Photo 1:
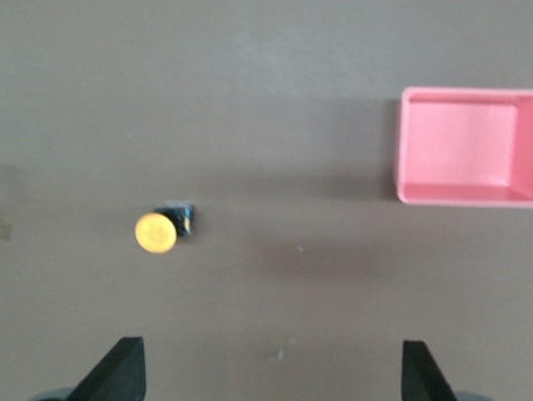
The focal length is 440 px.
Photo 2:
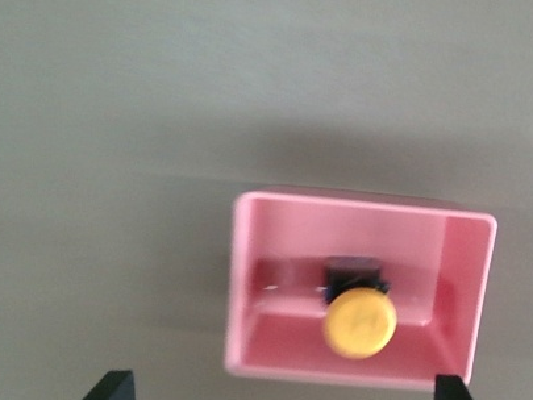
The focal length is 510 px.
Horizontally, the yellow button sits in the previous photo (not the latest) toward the left.
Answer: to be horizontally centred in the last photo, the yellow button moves left.
